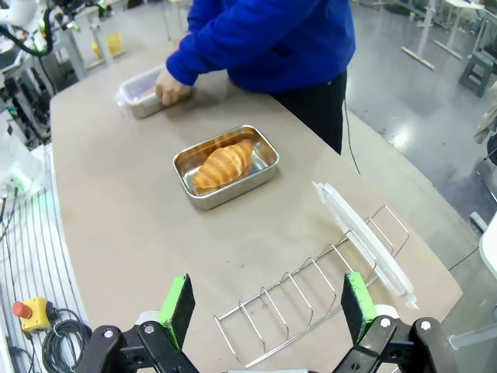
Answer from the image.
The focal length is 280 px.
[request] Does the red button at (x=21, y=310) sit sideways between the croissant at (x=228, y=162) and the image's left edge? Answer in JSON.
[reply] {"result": "yes"}
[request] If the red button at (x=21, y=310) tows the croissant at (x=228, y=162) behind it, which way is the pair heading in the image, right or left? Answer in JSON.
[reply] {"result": "left"}
